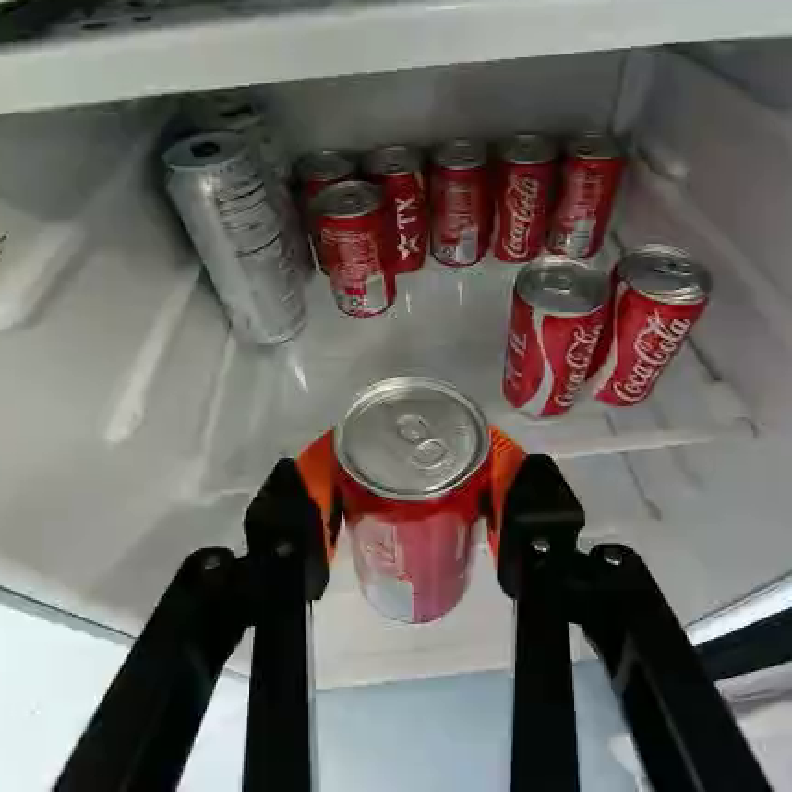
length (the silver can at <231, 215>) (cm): 15.8
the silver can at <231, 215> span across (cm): 6.4
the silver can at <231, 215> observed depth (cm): 29.2
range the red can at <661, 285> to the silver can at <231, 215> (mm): 271
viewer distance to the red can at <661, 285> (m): 0.250
